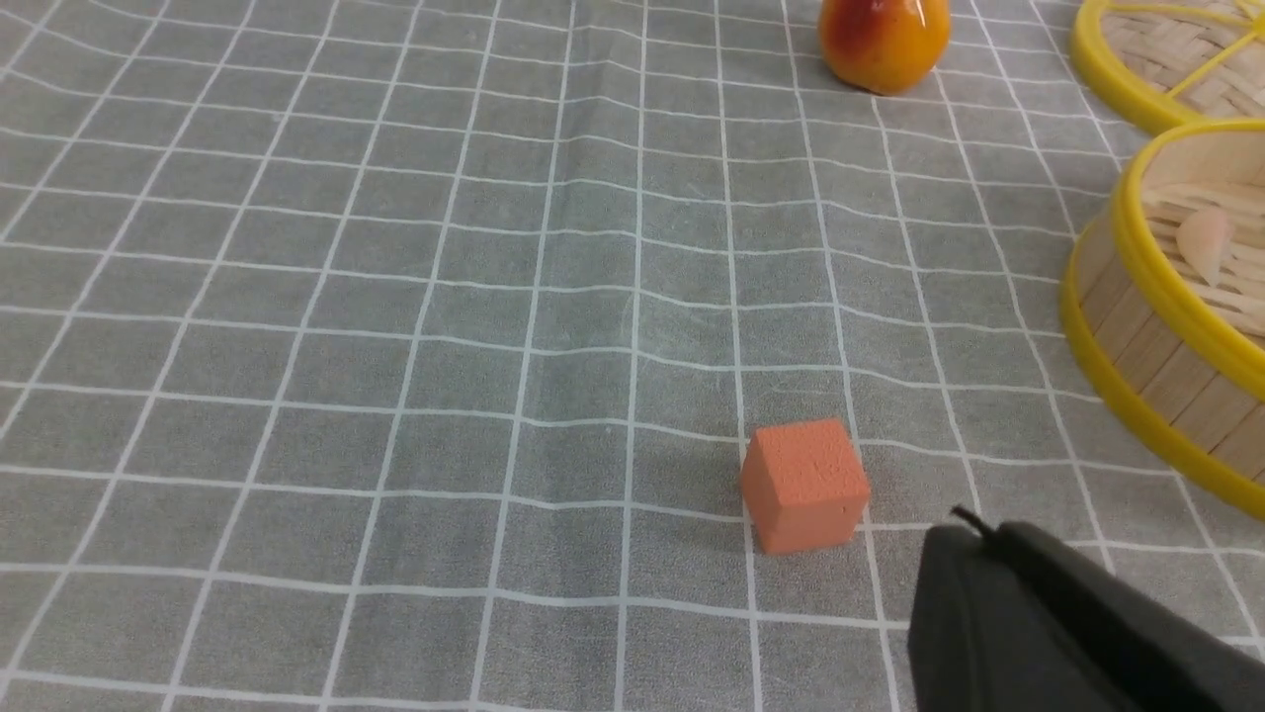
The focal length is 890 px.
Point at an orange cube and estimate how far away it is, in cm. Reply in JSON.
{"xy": [805, 486], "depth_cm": 32.2}
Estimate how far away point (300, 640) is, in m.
0.302
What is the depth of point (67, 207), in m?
0.426
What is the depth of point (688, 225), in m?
0.462
